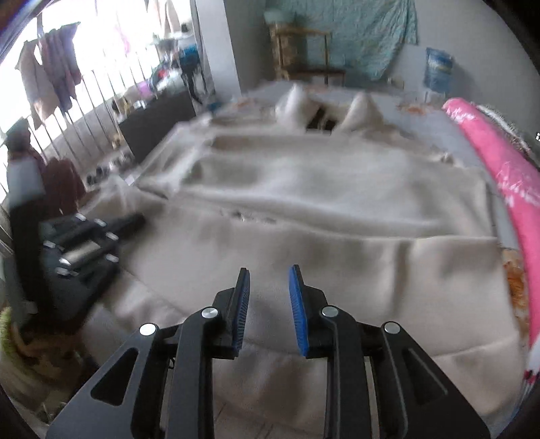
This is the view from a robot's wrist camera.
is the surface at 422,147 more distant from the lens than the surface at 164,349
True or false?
true
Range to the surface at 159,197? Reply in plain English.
The depth is 215 mm.
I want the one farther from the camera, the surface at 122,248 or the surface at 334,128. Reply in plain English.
It would be the surface at 334,128.
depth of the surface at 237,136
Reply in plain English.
Approximately 265 mm.
